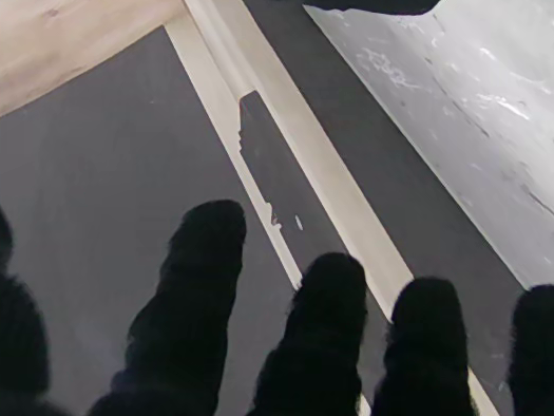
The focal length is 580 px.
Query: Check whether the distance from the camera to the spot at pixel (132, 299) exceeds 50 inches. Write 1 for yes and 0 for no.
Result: 0
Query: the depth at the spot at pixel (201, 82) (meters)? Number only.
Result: 0.636
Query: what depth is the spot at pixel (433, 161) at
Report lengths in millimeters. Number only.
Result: 446
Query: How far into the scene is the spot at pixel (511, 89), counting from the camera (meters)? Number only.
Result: 0.301
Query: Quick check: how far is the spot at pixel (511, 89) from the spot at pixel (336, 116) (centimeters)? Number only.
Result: 29.5
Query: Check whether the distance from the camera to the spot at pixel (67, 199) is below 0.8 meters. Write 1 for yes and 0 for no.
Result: 1
